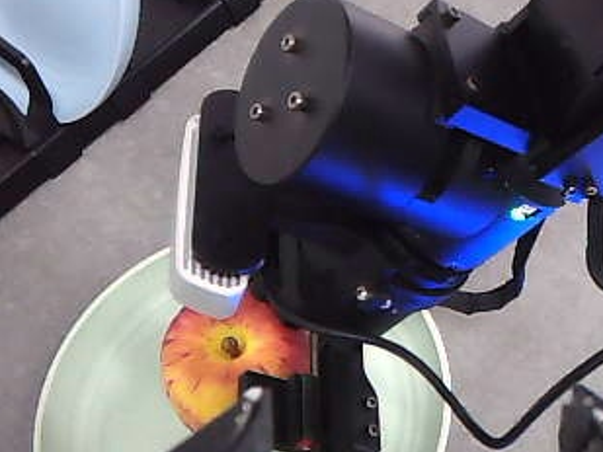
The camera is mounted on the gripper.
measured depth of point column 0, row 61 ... 55.3 cm
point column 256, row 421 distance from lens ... 12.0 cm
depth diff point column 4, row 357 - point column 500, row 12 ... -8.0 cm
